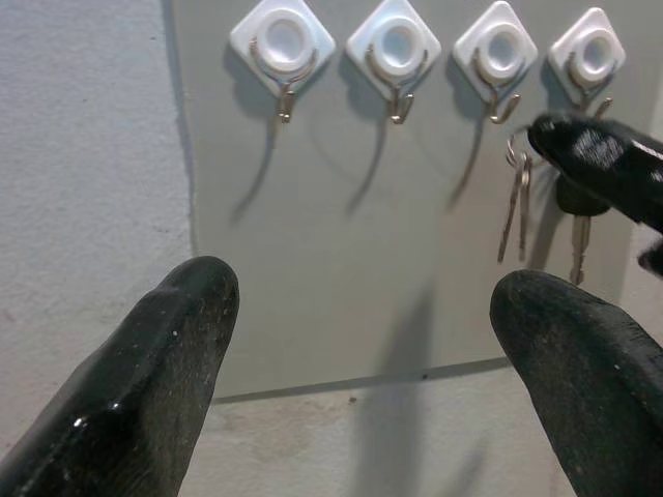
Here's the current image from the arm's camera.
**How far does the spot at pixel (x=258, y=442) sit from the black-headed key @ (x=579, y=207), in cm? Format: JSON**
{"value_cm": 25.8}

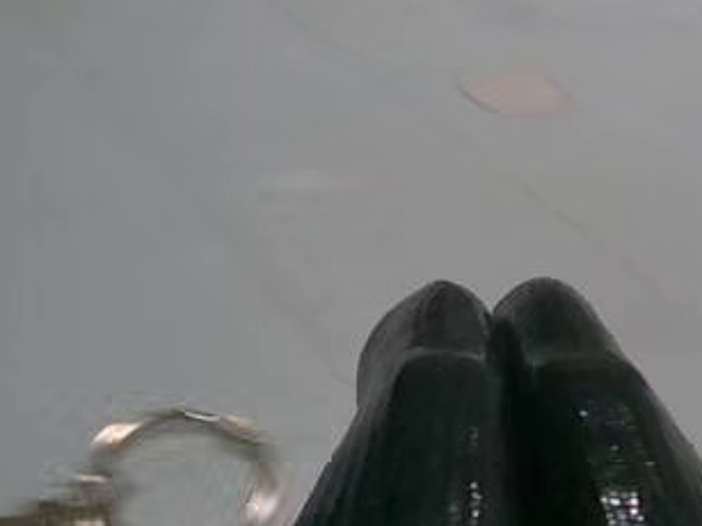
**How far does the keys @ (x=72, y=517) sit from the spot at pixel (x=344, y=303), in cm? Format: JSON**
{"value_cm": 10.0}

